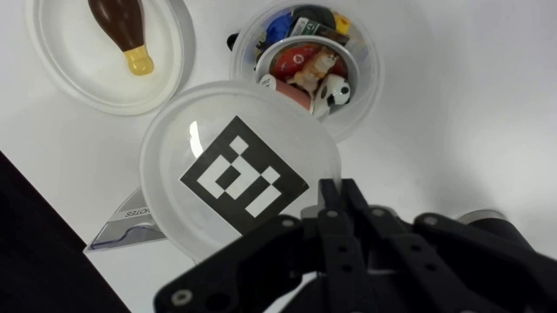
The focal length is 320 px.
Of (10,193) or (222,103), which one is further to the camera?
(10,193)

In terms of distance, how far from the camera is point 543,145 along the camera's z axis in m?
0.33

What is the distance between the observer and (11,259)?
1.52 m

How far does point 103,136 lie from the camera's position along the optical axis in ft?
1.24

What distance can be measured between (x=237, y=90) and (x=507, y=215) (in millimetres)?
367

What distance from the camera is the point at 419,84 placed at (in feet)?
1.02

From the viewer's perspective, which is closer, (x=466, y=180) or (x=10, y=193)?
(x=466, y=180)

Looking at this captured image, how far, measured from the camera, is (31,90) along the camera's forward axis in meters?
0.36

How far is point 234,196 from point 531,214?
0.36m

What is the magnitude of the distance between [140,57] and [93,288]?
1.62m

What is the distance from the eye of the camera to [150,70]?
327 mm

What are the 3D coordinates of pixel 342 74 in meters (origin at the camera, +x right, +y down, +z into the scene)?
(0.056, -0.077, 0.289)

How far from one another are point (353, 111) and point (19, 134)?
0.40 metres

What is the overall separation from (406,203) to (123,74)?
1.144 ft

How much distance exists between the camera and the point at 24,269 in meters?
1.54

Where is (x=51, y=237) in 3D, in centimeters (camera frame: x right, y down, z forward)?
(-102.1, 35.1, 142.7)

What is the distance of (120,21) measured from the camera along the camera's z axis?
0.29 metres

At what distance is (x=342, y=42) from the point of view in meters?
0.28

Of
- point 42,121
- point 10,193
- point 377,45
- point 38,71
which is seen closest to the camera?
point 377,45

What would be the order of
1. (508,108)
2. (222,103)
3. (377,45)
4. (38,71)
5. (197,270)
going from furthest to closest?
(38,71) > (508,108) > (377,45) > (222,103) > (197,270)

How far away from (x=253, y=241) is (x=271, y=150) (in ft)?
0.27

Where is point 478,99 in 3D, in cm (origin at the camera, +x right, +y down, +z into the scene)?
(19.4, -5.8, 31.3)

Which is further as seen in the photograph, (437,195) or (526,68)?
(437,195)
